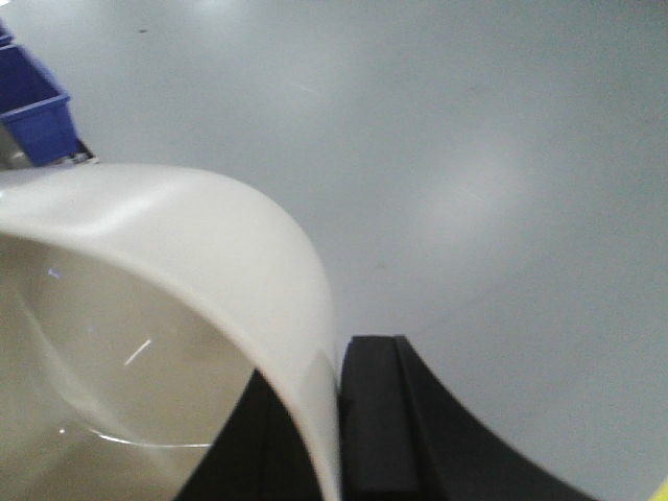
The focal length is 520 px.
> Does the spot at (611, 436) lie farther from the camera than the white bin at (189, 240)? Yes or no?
yes
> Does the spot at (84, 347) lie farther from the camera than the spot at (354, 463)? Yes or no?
yes
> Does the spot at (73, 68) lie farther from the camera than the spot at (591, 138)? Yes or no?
yes
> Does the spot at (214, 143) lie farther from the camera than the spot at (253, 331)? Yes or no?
yes
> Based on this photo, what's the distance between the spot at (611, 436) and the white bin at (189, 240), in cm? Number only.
117.3
